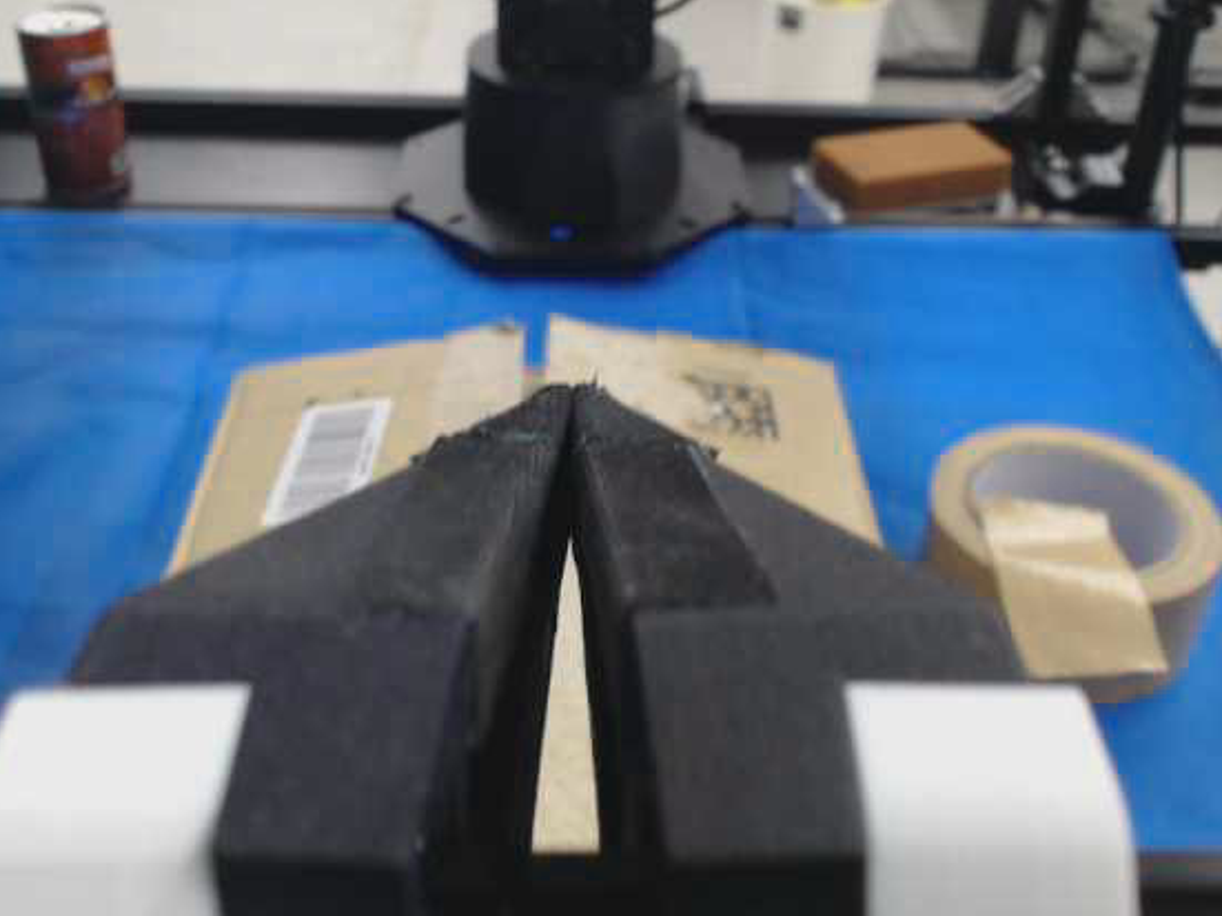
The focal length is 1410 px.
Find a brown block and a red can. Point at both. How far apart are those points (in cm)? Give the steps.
Brown block: pixel (905, 163), depth ≈ 81.3 cm
Red can: pixel (74, 98), depth ≈ 80.8 cm
Offset in the image plane ≈ 47.9 cm
Depth offset = 81.3 − 80.8 = 0.5 cm
Distance = √(offset in the image plane² + depth offset²) = √(47.9² + 0.5²) = 47.9 cm
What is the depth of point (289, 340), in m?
0.68
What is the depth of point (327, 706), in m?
0.07
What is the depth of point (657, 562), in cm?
8.6
